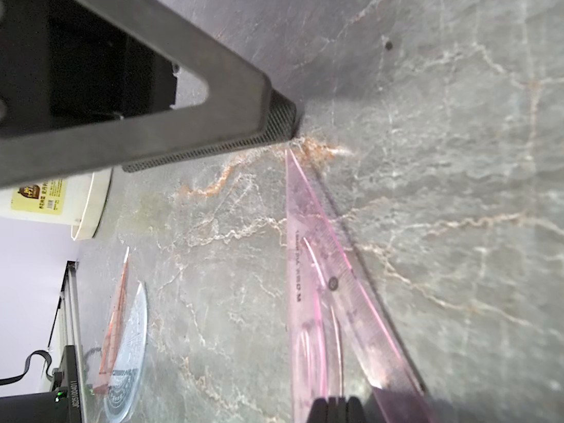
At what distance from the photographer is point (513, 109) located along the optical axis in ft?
0.251

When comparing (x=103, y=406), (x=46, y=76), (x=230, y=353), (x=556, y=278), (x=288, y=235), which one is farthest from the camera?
(x=103, y=406)

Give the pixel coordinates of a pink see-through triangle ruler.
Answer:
[316, 272]

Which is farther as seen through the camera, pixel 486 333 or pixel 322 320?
pixel 322 320

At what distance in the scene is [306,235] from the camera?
0.427 ft

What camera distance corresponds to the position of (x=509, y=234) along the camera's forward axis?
2.83 inches

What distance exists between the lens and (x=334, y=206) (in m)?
0.122

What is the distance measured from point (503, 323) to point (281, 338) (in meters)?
0.082

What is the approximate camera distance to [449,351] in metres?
0.078

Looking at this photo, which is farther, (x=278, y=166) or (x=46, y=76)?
(x=278, y=166)

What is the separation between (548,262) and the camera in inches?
2.54

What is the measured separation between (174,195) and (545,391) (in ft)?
0.816

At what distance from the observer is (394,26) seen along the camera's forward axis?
0.113 m

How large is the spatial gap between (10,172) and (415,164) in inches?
3.97

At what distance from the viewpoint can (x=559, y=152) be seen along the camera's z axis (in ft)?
0.219

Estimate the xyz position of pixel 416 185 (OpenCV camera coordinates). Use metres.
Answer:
(0.039, -0.007, 0.095)

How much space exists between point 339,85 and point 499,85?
0.203 ft

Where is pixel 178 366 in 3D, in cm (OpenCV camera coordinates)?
(-5.8, 8.3, 20.6)
